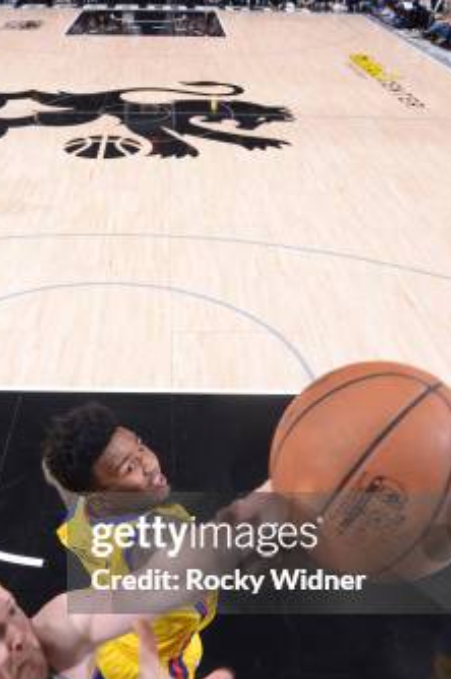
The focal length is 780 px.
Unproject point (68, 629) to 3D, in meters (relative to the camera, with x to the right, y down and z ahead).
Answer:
(-0.39, 0.73, 1.91)

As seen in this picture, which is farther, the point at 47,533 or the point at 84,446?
the point at 47,533

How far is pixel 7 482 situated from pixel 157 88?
8.99 meters

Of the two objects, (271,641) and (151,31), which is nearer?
(271,641)

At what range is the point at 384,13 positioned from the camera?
1997cm

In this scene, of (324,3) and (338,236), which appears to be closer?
(338,236)

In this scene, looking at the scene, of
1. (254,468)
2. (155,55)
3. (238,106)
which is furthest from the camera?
(155,55)

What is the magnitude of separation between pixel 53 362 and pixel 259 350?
1.32 m

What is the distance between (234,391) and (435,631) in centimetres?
186

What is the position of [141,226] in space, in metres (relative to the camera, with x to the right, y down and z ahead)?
(-0.76, -1.01, 6.93)

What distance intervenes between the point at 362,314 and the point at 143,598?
399 cm

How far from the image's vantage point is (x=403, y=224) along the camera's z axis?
7.31m

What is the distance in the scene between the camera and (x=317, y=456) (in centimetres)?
241

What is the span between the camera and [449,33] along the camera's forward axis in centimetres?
1581

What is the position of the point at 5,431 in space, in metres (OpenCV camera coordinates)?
(-1.19, 0.50, 4.11)

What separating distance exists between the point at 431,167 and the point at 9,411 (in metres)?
6.21

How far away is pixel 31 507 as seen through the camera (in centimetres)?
358

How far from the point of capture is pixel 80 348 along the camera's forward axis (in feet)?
16.4

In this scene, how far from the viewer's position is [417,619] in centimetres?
321

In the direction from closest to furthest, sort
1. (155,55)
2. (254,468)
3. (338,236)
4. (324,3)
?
(254,468) → (338,236) → (155,55) → (324,3)

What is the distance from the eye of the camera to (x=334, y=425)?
8.10 ft

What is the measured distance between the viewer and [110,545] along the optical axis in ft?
6.69

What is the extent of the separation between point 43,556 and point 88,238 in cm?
382
